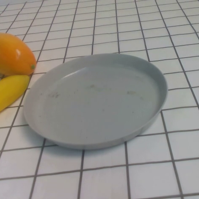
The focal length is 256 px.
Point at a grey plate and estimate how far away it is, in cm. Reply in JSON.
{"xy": [95, 99], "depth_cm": 35.8}
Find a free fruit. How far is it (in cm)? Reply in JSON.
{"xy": [13, 52], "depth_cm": 38.4}
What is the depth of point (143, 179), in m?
0.263
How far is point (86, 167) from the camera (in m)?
0.280
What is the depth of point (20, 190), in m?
0.266
